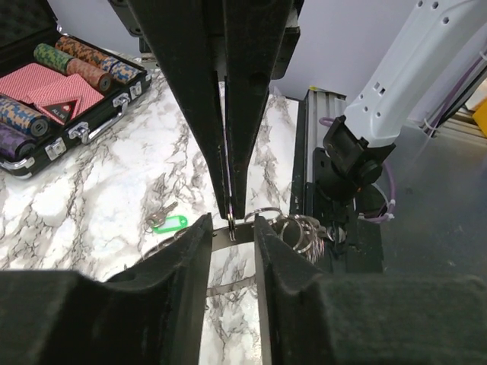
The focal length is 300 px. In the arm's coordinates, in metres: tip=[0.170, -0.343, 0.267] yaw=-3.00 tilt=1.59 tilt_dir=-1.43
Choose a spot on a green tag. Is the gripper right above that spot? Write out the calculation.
Green tag: pixel (176, 222)
Spot straight below the gripper: (228, 240)
Offset right in the image ~ -0.048 m
Offset up in the image ~ 0.155 m
Image right, in the arm's axes = (cos(yaw), sin(yaw)) = (cos(-3.00), sin(-3.00)) = (-0.990, -0.141)
Image up, in the arm's axes = (-sin(yaw), cos(yaw)) = (0.141, -0.990)
Move = offset right * image right + offset up * image up = -0.048 * (-0.990, -0.141) + 0.155 * (0.141, -0.990) = (0.069, -0.147) m
Goal = tip + move = (0.170, -0.343) + (0.069, -0.147) = (0.239, -0.490) m
Distance to move = sqrt(0.069**2 + (-0.147)**2) = 0.162 m
Lined up (within 0.02 m)? 0.162 >= 0.02, so no
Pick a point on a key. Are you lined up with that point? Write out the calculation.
Key: pixel (156, 220)
Spot straight below the gripper: (228, 240)
Offset right in the image ~ -0.076 m
Offset up in the image ~ 0.154 m
Image right, in the arm's axes = (cos(yaw), sin(yaw)) = (cos(-3.00), sin(-3.00)) = (-0.990, -0.141)
Image up, in the arm's axes = (-sin(yaw), cos(yaw)) = (0.141, -0.990)
Move = offset right * image right + offset up * image up = -0.076 * (-0.990, -0.141) + 0.154 * (0.141, -0.990) = (0.097, -0.142) m
Goal = tip + move = (0.170, -0.343) + (0.097, -0.142) = (0.267, -0.485) m
Distance to move = sqrt(0.097**2 + (-0.142)**2) = 0.172 m
Lined up (within 0.02 m)? 0.172 >= 0.02, so no
